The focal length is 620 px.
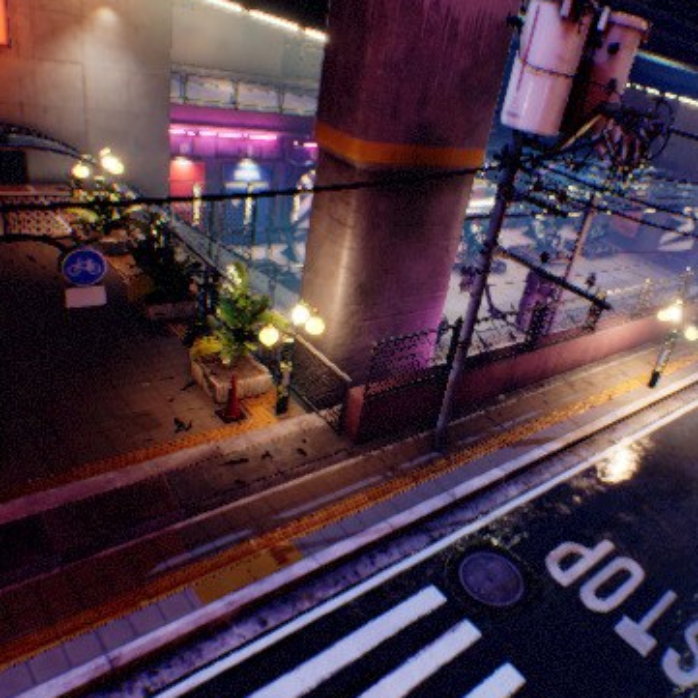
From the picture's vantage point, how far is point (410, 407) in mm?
11953

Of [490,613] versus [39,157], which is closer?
[490,613]

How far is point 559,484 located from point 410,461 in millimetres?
3043

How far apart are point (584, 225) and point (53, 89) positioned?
18.8 metres

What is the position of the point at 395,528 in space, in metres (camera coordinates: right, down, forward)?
(0.80, 2.88, 9.86)

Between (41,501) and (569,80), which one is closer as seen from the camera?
(569,80)

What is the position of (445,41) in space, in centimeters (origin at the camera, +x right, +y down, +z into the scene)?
(168, -515, 1031)

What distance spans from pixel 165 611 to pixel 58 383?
527cm

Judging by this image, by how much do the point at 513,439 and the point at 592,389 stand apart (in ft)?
12.1

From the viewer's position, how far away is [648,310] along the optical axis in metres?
17.4

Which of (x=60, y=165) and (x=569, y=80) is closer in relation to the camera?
(x=569, y=80)

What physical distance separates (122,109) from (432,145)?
17.7m

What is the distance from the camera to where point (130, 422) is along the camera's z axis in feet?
36.6

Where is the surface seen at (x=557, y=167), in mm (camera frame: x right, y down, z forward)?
(12752, -11019, 35998)

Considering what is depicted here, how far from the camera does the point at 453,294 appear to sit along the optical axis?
1362 inches

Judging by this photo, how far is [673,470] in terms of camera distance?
41.0 feet

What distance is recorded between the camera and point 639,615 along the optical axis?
901cm

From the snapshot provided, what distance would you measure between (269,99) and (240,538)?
126 ft

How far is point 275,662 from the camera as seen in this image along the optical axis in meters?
7.94

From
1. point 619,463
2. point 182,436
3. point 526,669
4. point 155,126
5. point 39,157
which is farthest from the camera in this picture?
point 155,126

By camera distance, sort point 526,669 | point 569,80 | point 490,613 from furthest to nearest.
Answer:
point 490,613 > point 526,669 > point 569,80

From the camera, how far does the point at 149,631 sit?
26.1 feet

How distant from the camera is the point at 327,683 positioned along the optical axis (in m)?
7.74
